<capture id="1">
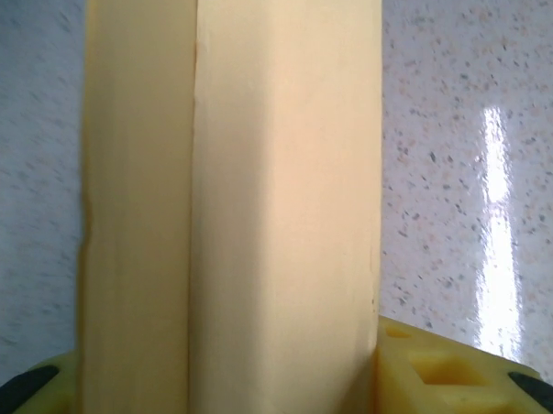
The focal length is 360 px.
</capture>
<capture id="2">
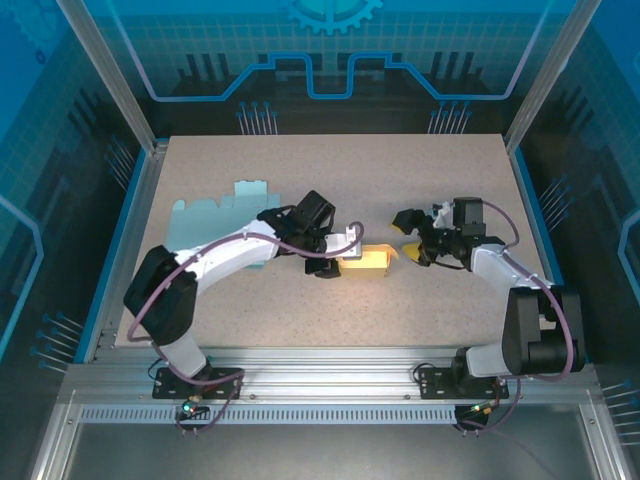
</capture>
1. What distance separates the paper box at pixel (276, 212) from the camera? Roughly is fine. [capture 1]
60 mm
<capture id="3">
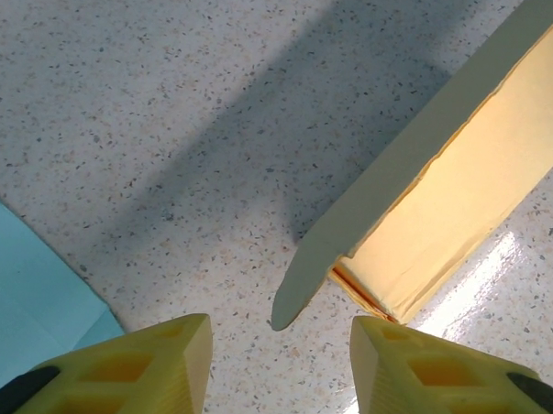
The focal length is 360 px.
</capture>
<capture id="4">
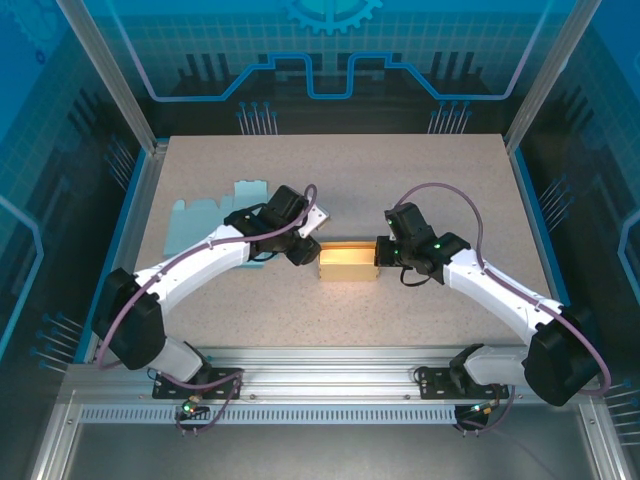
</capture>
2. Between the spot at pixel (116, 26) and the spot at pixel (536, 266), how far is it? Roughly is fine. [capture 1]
211 mm
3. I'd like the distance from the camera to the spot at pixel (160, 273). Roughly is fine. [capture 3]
229 mm
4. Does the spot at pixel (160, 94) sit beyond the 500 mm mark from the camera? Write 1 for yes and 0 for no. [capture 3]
0
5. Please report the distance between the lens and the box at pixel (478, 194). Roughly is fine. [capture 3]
122 mm
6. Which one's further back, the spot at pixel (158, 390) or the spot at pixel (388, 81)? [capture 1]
the spot at pixel (388, 81)
